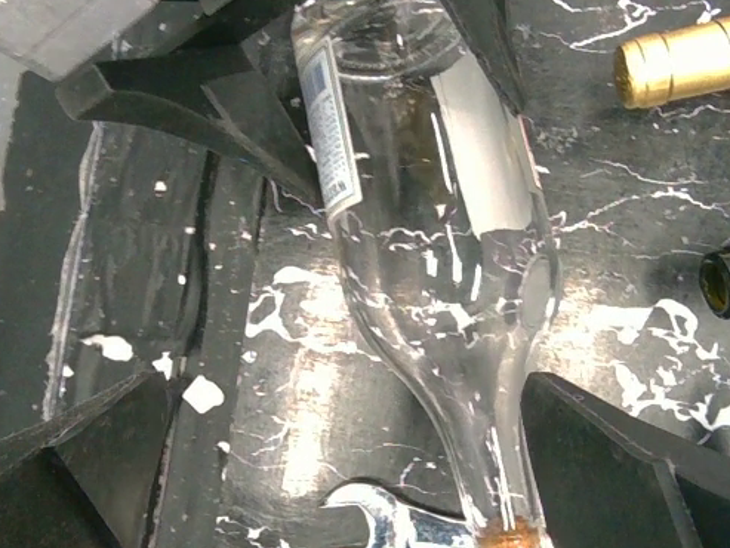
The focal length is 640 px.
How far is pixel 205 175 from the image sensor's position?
35.1 cm

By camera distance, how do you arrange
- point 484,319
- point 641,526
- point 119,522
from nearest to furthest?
point 641,526, point 119,522, point 484,319

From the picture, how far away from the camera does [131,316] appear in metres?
0.346

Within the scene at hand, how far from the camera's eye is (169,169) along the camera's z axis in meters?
0.351

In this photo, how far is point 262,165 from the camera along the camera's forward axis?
0.260m

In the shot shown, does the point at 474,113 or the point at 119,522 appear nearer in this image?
the point at 119,522

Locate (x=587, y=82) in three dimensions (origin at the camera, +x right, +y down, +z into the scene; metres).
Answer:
(0.108, -0.093, 0.319)

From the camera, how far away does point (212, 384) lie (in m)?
0.343

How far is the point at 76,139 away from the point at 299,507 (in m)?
0.234

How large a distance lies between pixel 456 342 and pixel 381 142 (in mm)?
80

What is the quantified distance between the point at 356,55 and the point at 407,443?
181 millimetres

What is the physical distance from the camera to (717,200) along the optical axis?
30.4 centimetres

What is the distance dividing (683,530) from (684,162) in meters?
0.271

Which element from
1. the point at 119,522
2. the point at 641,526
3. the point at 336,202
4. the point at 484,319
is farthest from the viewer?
the point at 336,202

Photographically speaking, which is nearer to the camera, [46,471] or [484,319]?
[46,471]

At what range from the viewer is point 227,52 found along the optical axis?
260 mm

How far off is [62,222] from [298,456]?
0.600ft

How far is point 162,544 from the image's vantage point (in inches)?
13.20

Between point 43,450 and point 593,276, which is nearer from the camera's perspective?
point 43,450

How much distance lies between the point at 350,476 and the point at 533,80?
0.216 metres

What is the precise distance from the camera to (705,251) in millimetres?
303

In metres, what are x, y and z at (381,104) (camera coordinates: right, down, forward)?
(0.006, -0.064, 0.246)

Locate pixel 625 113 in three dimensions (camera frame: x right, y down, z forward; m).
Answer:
(0.126, -0.077, 0.314)
